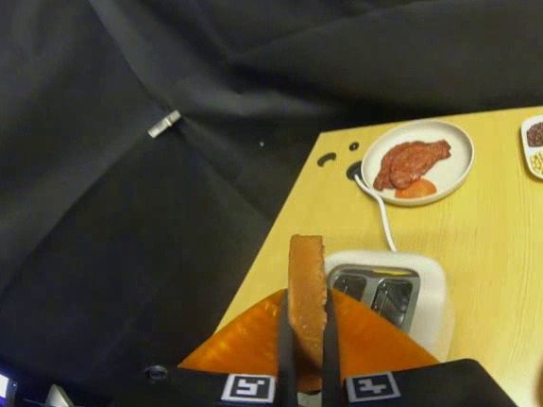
Operator: Which is farther away in this picture, the surface at (480, 231) or the surface at (523, 323)?
Robot: surface at (480, 231)
Operator: How much farther into the scene does the surface at (211, 70) lie than the surface at (471, 212) (cm)? Leave out the unit.
Robot: 33.1
Operator: What's the range from the camera to the surface at (143, 251) (cm)? Leave out the unit.
Robot: 73.4
Operator: Tell me how far into the scene the surface at (284, 111) sits, measured from the camera. [cm] Leave out the unit.
Robot: 75.2
Operator: need distance the surface at (143, 251) to the surface at (284, 111)
[cm] Leave out the unit.
Robot: 54.4
Operator: How far away does the surface at (408, 177) sit from the point where this was shot (cm)? Leave out the unit.
Robot: 48.8
Operator: Between the surface at (471, 212) and the surface at (408, 177), how far is it (cm)? Leave out the unit.
Robot: 13.7
